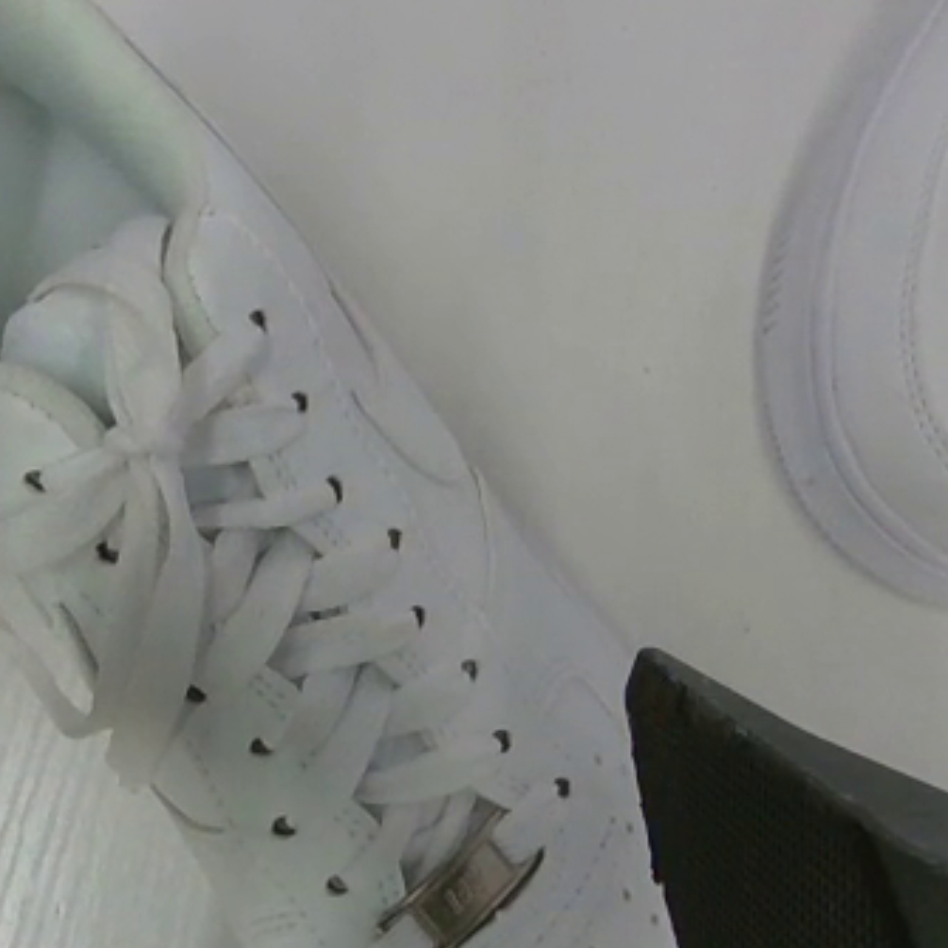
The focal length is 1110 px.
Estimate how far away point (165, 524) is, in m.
0.148
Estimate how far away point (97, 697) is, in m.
0.162
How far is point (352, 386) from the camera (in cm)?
17.8
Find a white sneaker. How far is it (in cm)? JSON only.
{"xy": [236, 524], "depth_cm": 15.8}
